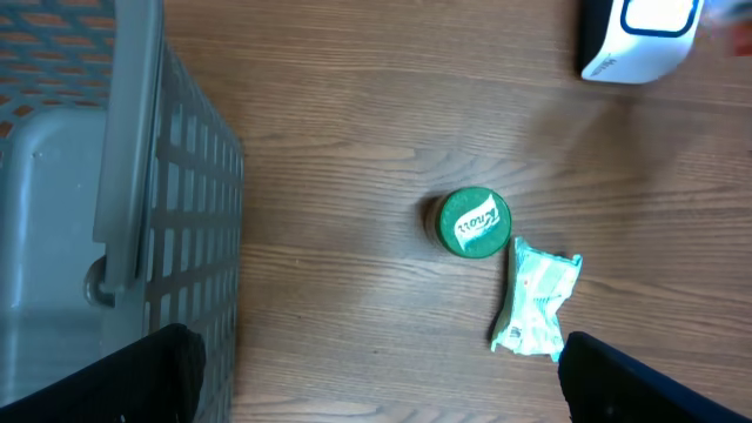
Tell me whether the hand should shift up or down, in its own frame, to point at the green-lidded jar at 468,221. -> down
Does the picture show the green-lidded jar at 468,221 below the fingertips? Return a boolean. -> false
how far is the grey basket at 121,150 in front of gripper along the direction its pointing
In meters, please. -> 0.073 meters
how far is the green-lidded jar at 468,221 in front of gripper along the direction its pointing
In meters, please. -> 0.227 meters
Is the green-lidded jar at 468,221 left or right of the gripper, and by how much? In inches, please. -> 3.1 inches to the right
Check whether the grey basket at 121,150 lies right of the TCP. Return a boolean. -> false
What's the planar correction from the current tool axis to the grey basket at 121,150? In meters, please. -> 0.099 meters to the left, 0.029 meters up
